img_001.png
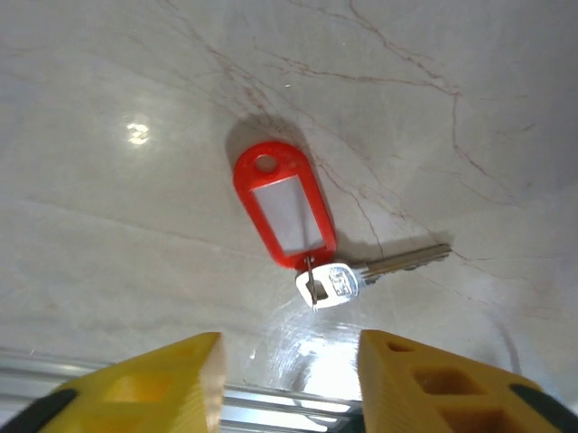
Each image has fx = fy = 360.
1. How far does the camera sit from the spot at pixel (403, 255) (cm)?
I'd estimate 12 centimetres.
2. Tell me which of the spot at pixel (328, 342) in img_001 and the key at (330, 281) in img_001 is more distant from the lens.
The more distant is the spot at pixel (328, 342) in img_001.
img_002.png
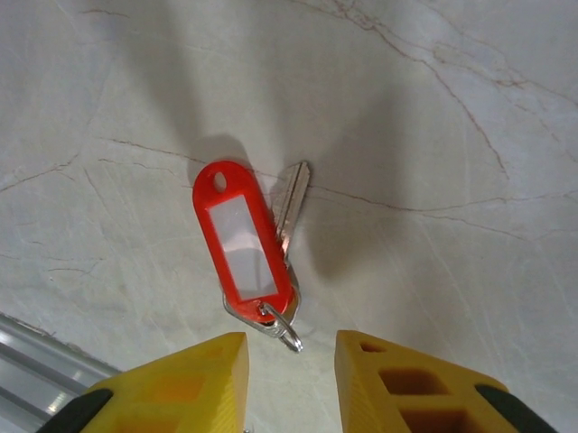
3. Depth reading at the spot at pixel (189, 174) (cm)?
Roughly 11 centimetres.
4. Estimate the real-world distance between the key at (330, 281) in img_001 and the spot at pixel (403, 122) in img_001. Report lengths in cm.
6 centimetres or so.
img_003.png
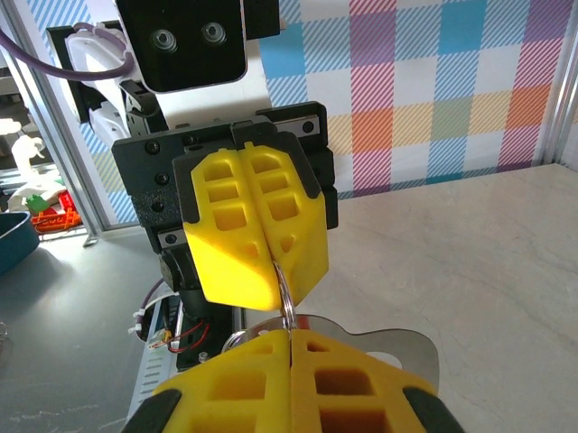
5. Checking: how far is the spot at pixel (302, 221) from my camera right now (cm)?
Estimated at 12 centimetres.
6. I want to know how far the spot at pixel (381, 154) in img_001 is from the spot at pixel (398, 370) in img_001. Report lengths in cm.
approx 5 centimetres
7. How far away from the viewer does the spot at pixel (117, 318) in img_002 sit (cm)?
Approximately 14 centimetres.
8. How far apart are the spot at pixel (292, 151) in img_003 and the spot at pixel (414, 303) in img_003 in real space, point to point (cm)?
Around 40 centimetres.
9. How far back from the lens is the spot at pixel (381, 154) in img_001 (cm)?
I'd estimate 10 centimetres.
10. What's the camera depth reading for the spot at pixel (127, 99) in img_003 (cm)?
I'd estimate 29 centimetres.
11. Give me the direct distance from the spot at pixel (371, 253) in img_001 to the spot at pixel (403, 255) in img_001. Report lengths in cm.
Straight line: 1 centimetre.
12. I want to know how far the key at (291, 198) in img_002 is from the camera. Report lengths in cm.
I'd estimate 10 centimetres.
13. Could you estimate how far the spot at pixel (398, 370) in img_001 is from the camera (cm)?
The depth is 7 centimetres.
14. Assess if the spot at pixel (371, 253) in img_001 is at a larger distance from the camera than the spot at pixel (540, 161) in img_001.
yes
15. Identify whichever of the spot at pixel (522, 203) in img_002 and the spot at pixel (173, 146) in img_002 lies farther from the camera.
The more distant is the spot at pixel (173, 146) in img_002.
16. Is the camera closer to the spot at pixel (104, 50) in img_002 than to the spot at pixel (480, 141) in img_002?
no
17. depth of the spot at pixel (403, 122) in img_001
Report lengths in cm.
I'd say 9 centimetres.
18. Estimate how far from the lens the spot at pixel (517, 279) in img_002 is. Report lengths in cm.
Roughly 8 centimetres.
